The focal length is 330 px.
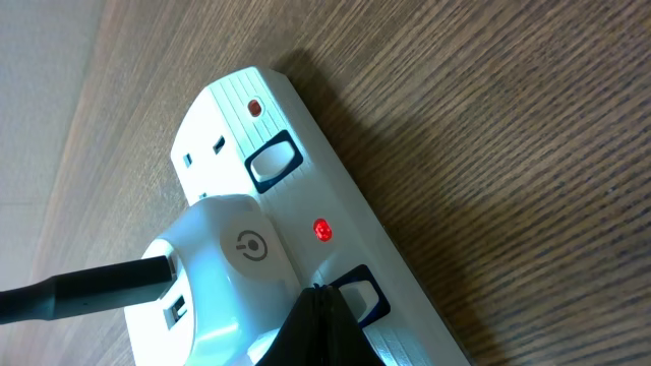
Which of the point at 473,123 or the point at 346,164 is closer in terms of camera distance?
the point at 473,123

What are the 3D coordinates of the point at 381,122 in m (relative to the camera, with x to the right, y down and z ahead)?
(0.020, -0.020, 0.113)

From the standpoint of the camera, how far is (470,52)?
0.308 ft

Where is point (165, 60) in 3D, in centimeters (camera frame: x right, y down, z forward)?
(-10.1, -7.8, 21.1)

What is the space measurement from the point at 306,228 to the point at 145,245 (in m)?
0.18

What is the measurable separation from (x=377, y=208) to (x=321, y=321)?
49 millimetres

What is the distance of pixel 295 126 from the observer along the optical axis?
0.12 meters

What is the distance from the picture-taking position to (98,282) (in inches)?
2.93

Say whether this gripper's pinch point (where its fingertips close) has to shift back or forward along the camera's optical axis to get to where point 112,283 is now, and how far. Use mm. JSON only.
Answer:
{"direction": "back", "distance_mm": 18}

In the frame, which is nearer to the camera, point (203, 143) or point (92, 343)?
point (203, 143)

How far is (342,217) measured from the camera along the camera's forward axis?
10.2 centimetres

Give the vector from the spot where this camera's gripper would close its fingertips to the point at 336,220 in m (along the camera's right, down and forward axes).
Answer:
(0.005, -0.023, 0.008)

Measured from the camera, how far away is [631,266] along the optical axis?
7.3 centimetres

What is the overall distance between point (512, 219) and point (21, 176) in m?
0.49

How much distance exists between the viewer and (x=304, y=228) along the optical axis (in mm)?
106

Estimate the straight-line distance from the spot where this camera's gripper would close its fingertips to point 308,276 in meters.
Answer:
0.01

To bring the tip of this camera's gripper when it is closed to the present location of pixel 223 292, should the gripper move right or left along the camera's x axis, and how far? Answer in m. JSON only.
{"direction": "left", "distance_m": 0.023}

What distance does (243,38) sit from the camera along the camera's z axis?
0.524 ft

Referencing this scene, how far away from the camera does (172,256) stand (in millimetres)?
85

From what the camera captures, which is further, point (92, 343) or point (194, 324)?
point (92, 343)

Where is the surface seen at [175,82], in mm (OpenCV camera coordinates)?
(-91, -62, 204)

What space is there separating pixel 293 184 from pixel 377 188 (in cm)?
2.9

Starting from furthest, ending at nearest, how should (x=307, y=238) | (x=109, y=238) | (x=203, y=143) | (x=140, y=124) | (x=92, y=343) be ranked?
(x=92, y=343), (x=109, y=238), (x=140, y=124), (x=203, y=143), (x=307, y=238)

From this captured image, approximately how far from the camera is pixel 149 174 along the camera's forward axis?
230 mm

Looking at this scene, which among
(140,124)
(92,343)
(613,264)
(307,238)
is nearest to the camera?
(613,264)

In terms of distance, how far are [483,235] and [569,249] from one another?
0.02 m

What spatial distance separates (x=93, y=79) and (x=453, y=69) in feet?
1.08
